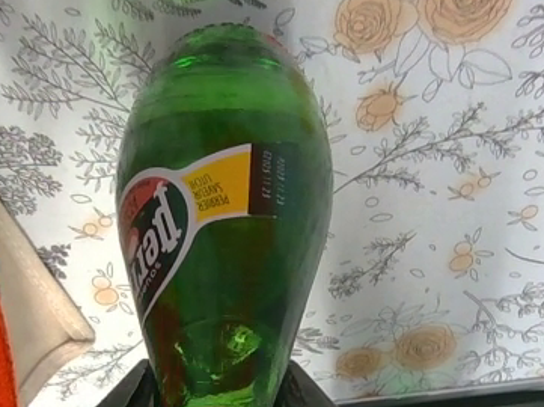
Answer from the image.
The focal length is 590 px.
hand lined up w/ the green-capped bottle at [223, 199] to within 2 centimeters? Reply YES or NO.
NO
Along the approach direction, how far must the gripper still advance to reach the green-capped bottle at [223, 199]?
roughly 2.3 centimeters
